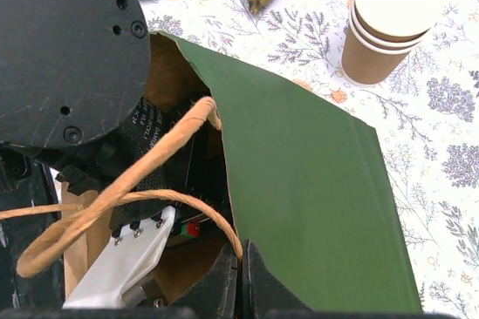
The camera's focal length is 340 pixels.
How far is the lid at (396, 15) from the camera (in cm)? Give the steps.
Physical span ≈ 7.7 cm
Opposite edges: (359, 15), (439, 15)
Apparent span = 439 - 359 = 80 px
Depth = focal length · physical span / apparent span = 340 · 7.7 / 80 = 32.7 cm
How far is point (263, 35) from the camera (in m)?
0.470
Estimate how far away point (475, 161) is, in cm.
42.2
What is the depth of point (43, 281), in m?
0.411
